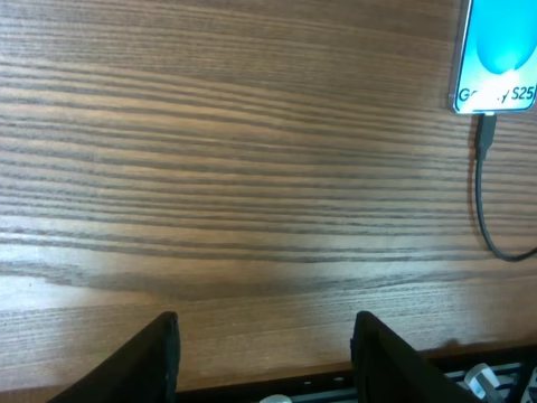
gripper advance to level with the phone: 196 millimetres
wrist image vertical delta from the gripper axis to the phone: Up: 70 millimetres
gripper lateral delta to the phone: Right: 158 millimetres
